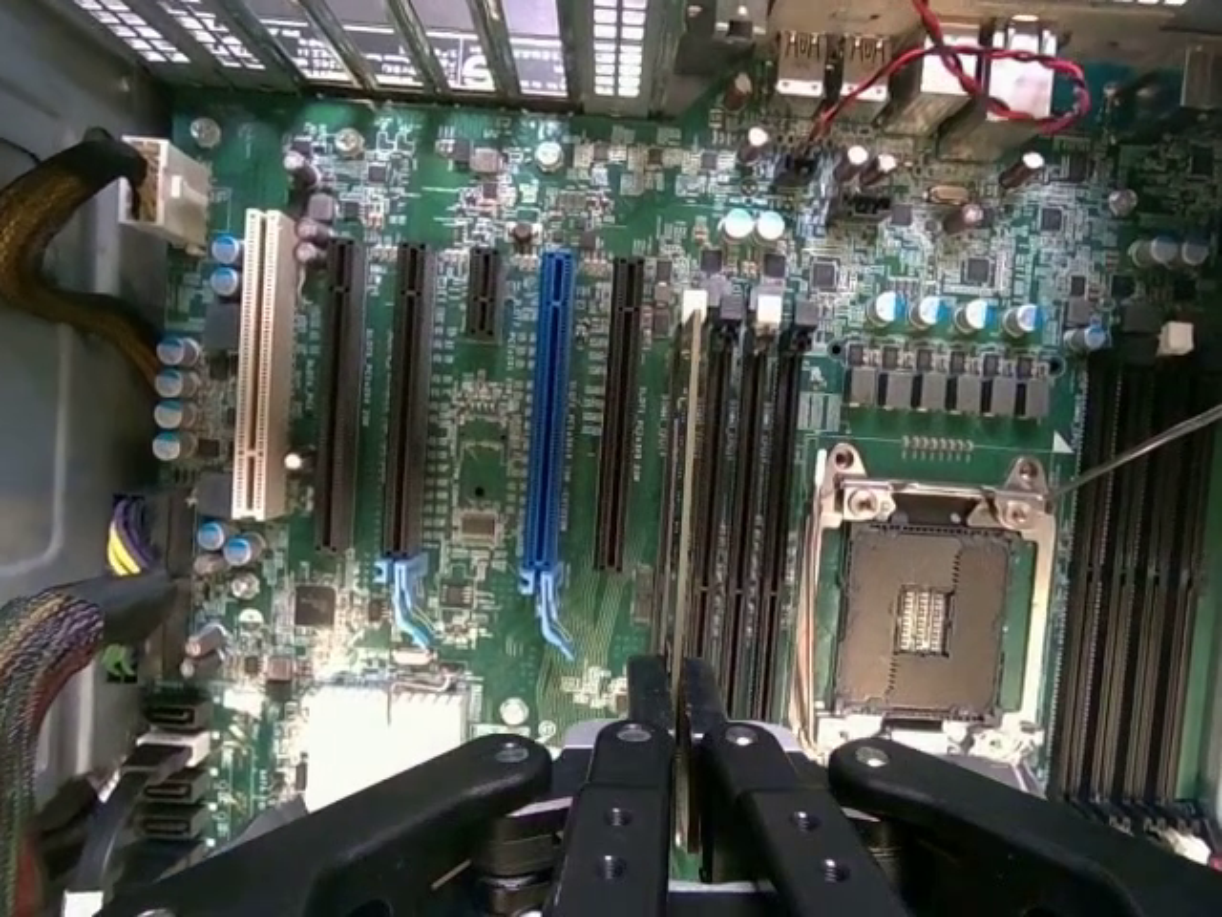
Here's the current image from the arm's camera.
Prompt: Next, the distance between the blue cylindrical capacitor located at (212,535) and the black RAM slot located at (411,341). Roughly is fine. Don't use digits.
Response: eighty millimetres

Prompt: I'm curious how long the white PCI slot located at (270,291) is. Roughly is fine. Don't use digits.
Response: eighty-four millimetres

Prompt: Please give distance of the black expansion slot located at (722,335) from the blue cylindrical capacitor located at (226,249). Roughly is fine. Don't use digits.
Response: one hundred forty-one millimetres

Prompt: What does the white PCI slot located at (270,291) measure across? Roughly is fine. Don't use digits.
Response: fourteen millimetres

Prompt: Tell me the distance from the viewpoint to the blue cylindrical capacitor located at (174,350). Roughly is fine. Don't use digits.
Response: two hundred nine millimetres

